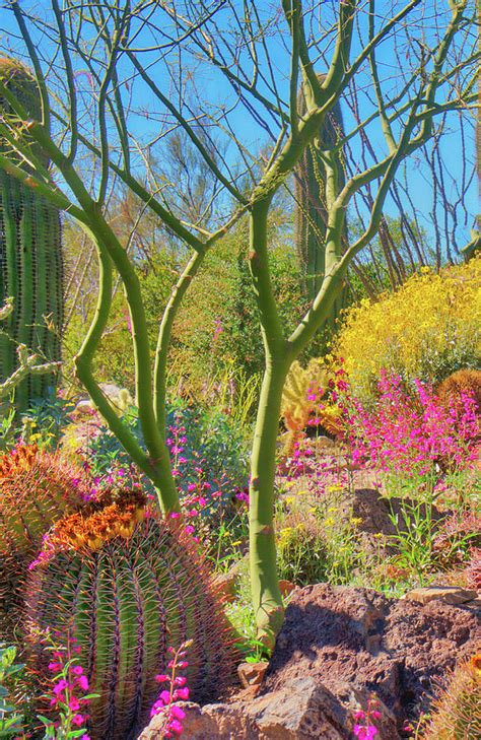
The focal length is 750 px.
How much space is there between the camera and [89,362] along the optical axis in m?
2.75

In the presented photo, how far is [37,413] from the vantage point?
5926 mm

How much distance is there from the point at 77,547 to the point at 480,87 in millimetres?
6299

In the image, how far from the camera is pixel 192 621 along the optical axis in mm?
2131

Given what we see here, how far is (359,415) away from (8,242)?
333 cm

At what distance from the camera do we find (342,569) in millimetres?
3615

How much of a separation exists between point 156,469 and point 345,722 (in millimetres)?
1255

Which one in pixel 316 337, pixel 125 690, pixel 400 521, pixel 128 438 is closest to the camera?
pixel 125 690

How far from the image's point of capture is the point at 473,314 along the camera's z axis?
25.1 ft

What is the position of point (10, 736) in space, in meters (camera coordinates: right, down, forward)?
(-0.61, 0.97, 1.99)

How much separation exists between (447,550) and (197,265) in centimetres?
181

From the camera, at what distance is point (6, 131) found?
2.61 m

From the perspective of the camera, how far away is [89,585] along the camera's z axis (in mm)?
2010

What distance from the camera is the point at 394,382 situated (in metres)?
5.84

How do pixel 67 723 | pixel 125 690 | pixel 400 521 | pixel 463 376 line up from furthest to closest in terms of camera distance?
pixel 463 376
pixel 400 521
pixel 125 690
pixel 67 723

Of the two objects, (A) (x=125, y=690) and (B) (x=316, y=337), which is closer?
(A) (x=125, y=690)

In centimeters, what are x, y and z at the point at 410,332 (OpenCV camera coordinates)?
(170, -38, 752)

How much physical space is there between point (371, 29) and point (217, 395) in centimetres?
478

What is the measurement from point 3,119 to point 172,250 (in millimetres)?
13346

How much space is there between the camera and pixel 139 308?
8.93ft

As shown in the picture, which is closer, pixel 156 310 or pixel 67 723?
pixel 67 723

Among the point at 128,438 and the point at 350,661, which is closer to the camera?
the point at 350,661

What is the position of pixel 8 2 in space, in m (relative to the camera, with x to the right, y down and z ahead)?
(-0.79, -1.25, 2.56)
